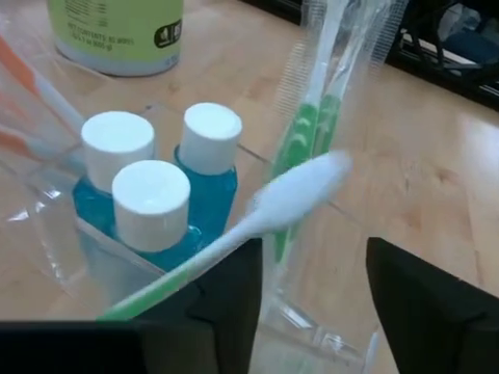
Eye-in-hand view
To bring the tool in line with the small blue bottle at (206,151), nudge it left.
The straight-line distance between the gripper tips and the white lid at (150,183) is 2.2 inches.
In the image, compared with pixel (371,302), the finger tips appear higher.
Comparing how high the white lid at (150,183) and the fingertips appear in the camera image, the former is higher.
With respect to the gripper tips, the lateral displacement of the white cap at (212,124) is 1.4 inches to the left.
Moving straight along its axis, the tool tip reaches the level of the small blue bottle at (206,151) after 1.0 inches.
